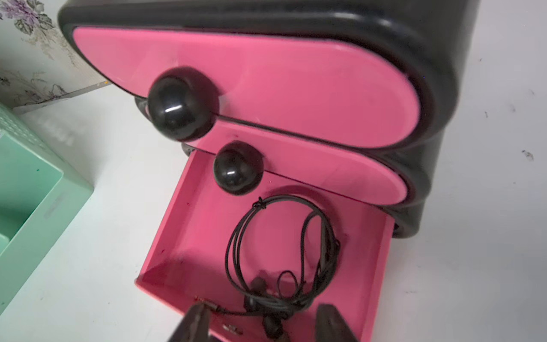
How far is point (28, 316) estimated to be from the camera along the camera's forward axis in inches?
11.47

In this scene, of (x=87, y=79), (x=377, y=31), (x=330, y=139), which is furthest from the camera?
(x=87, y=79)

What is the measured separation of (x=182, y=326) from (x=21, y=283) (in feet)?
1.139

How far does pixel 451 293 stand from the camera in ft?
0.648

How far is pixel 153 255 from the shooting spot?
0.776 ft

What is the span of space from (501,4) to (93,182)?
1.544 feet

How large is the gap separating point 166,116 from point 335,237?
0.504 ft

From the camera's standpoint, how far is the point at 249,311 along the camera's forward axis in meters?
0.215

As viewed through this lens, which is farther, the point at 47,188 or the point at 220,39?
the point at 47,188

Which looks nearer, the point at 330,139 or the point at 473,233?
the point at 330,139

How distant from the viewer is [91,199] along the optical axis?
335 millimetres

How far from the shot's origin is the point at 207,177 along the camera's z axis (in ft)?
0.898

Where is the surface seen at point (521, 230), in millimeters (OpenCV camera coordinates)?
(160, 36, 200)

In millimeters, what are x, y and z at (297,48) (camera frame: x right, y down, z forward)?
(7, -34, 84)

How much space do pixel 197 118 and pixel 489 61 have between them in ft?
0.873

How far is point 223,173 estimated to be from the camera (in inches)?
6.56

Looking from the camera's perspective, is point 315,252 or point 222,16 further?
point 315,252

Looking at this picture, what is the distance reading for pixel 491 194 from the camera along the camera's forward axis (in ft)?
0.702

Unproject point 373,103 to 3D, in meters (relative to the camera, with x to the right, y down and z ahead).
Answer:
(0.031, -0.020, 0.091)

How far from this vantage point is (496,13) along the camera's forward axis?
274 millimetres

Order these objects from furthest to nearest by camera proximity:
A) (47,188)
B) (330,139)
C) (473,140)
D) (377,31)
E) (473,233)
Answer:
1. (47,188)
2. (473,140)
3. (473,233)
4. (330,139)
5. (377,31)

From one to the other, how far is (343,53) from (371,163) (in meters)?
0.061

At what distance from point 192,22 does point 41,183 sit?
357 mm
